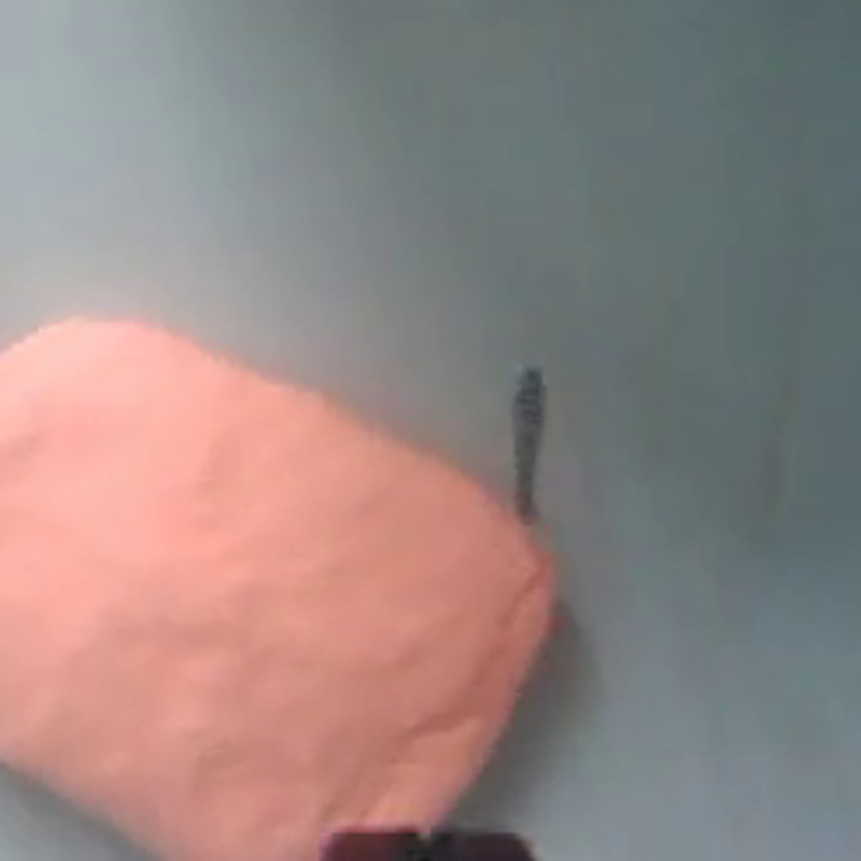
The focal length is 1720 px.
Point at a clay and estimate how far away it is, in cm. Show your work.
Pixel: (201, 600)
Edge pixels: (83, 802), (310, 392)
Size in pixels = √((310 - 83)² + (802 - 392)²) = 469 px
Actual size ≈ 4.0 cm
Distance = focal length · actual size / size in pixels = 1720 · 4.0 / 469 = 14.7 cm
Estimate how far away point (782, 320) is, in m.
0.15
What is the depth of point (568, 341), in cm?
14.7
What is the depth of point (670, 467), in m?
0.15
